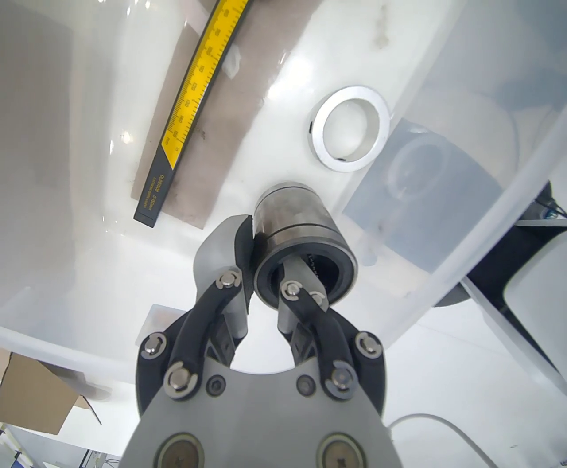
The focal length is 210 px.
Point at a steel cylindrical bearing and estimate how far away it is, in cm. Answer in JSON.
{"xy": [305, 235], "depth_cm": 10.9}
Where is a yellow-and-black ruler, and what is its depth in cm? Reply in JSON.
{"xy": [194, 93], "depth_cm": 12.2}
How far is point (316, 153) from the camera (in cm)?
13.7
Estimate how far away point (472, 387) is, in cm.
175.2
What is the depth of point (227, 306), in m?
0.09
